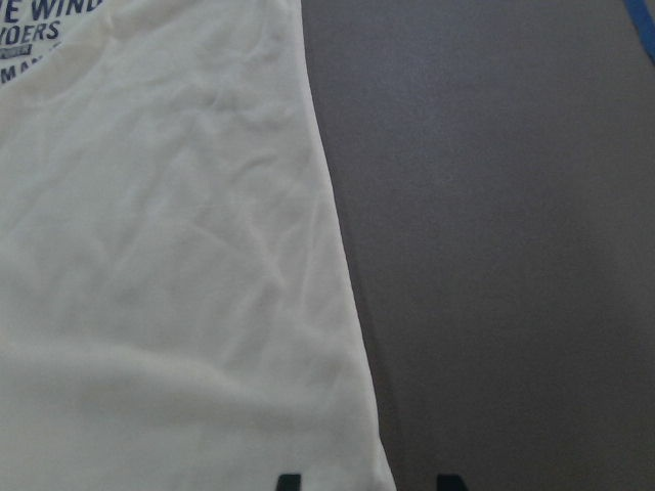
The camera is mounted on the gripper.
depth reading for the spot at <82, 178> ... 8.3 inches
the spot at <179, 187> z-depth ... 8.1 inches
the spot at <81, 331> camera range ... 7.2 inches
the spot at <286, 63> camera depth ... 9.1 inches
the spot at <13, 133> distance from lens ... 8.7 inches
distance from camera to the spot at <586, 21> ... 9.0 inches
est. distance the spot at <586, 21> to the spot at <81, 331> ... 10.5 inches
the spot at <404, 91> depth estimate ... 8.7 inches
